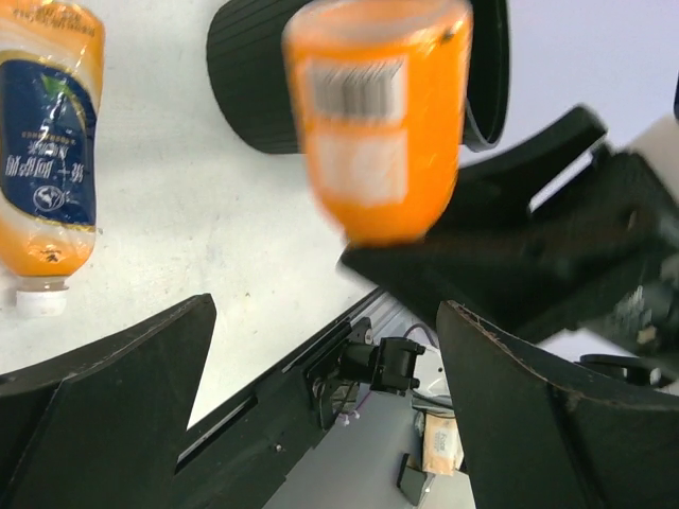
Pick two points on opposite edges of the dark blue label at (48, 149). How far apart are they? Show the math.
Real span ≈ 9.9 cm
Edge pixels: (48, 67), (48, 220)
Span in the image = 220 - 67 = 153 px
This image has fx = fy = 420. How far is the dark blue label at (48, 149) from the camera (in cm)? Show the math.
Depth = focal length × real span / span in the image = 420 × 9.9 / 153 = 27.2 cm
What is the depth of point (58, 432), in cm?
7.0
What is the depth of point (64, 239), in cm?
28.3
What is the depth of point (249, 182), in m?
0.505
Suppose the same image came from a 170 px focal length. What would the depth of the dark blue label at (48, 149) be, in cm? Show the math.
Depth = focal length × real span / span in the image = 170 × 9.9 / 153 = 11.0 cm
